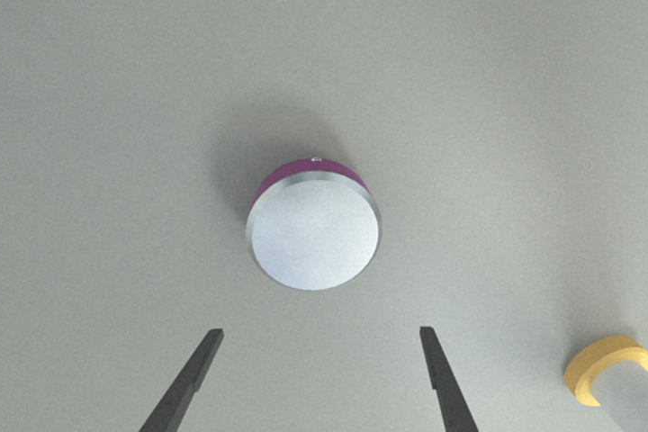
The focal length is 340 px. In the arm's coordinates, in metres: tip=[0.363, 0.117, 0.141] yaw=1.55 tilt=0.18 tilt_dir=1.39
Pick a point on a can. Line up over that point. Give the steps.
Can: pixel (313, 225)
Going straight down, the gripper lands at: (310, 245)
Gap right in the image ≈ 0.003 m
Gap up in the image ≈ 0.014 m
Image right, in the arm's axes = (cos(yaw), sin(yaw)) = (cos(1.55), sin(1.55)) = (0.021, 1.000)
Image up, in the arm's axes = (-sin(yaw), cos(yaw)) = (-1.000, 0.021)
Move = gap right · image right + gap up · image up = 0.003 · (0.021, 1.000) + 0.014 · (-1.000, 0.021) = (-0.014, 0.003) m
Target = tip + move = (0.363, 0.117) + (-0.014, 0.003) = (0.349, 0.120) m
Distance to move = √((-0.014)² + 0.003²) = 0.014 m
Lined up before the move (within 0.02 m)? 0.014 < 0.02, so yes
